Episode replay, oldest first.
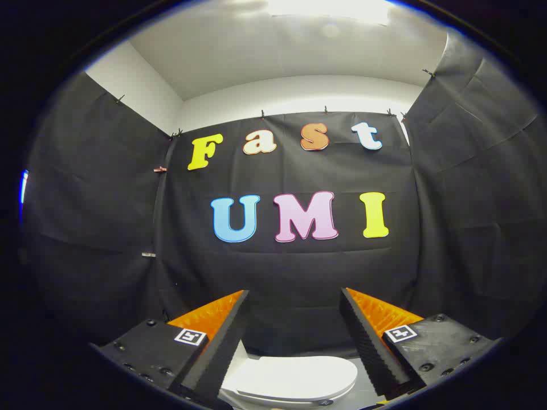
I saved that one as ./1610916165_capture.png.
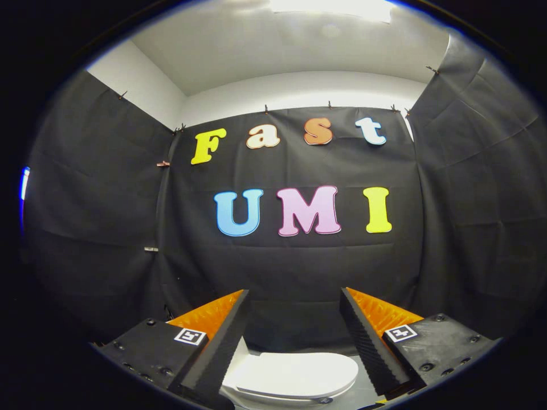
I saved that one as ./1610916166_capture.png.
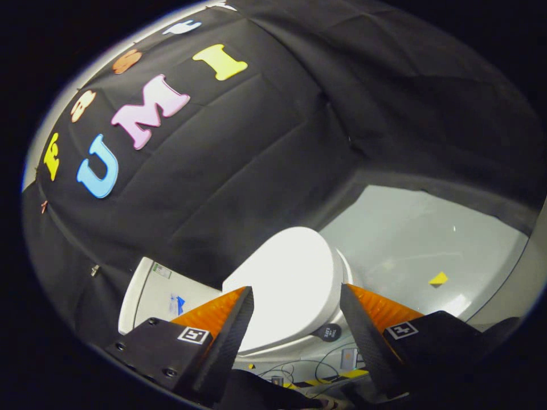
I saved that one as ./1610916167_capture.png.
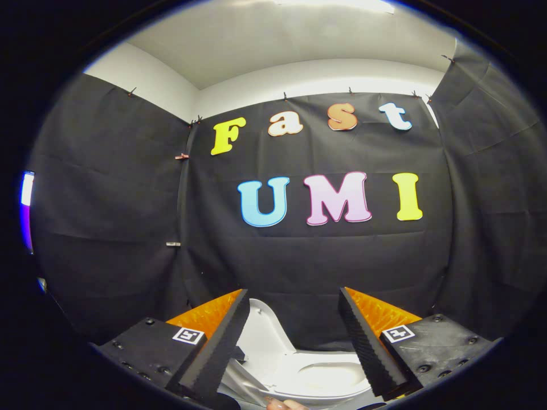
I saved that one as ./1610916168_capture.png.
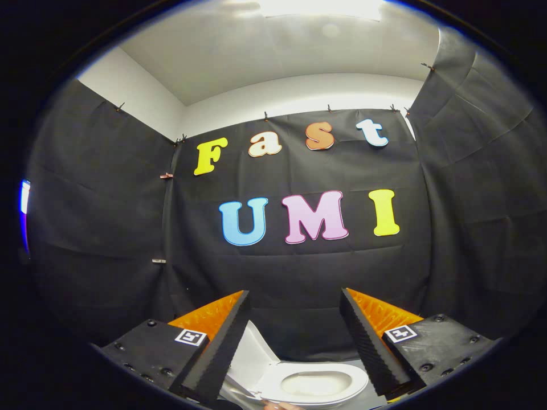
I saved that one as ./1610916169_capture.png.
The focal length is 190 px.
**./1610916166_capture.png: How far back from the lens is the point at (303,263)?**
Around 0.92 meters.

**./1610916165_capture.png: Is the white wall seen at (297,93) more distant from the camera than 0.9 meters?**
Yes.

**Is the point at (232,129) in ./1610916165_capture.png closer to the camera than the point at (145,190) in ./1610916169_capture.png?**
No.

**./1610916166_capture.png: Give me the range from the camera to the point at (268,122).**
Around 1.38 meters.

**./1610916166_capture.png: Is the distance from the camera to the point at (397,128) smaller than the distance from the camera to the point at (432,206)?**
No.

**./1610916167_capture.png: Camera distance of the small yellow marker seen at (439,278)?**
Around 0.35 meters.

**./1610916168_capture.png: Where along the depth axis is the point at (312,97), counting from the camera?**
Around 1.26 meters.

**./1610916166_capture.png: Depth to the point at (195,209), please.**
Around 1.20 meters.

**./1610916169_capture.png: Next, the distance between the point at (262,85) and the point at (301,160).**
Around 2.55 meters.

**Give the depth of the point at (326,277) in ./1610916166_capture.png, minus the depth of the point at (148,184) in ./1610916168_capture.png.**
-0.27 meters.

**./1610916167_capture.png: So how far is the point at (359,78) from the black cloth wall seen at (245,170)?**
Around 0.64 meters.

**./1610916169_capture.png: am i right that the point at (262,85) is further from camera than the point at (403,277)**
Yes.

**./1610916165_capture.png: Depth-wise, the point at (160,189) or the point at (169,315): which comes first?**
The point at (169,315).

